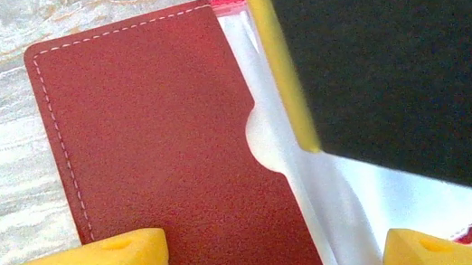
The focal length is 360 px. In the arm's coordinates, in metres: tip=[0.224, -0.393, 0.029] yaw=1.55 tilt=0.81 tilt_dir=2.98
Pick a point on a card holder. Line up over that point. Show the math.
Card holder: pixel (158, 143)
Where the gripper would land: (272, 248)
Gap right in the image ≈ -0.034 m
Gap up in the image ≈ 0.028 m
Image right, in the arm's axes = (cos(yaw), sin(yaw)) = (cos(1.55), sin(1.55)) = (0.021, 1.000)
Image up, in the arm's axes = (-sin(yaw), cos(yaw)) = (-1.000, 0.021)
Move = gap right × image right + gap up × image up = -0.034 × (0.021, 1.000) + 0.028 × (-1.000, 0.021) = (-0.029, -0.033) m
Target = tip + move = (0.224, -0.393) + (-0.029, -0.033) = (0.195, -0.426) m
Length of the move = √((-0.029)² + (-0.033)²) = 0.044 m
Already lined up (within 0.02 m)? 0.044 ≥ 0.02, so no
